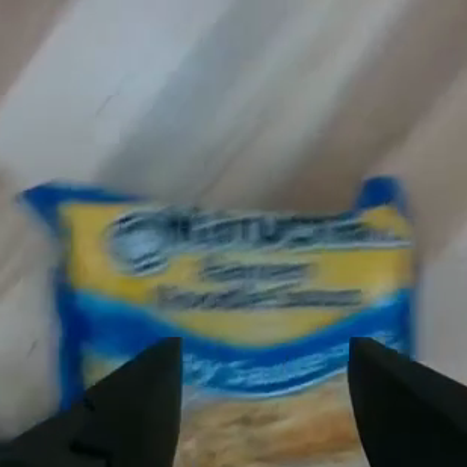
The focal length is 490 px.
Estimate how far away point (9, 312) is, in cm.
20.2
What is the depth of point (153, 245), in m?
0.16
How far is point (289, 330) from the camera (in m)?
0.16
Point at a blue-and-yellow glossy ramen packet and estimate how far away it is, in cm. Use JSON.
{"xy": [231, 325], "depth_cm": 16.2}
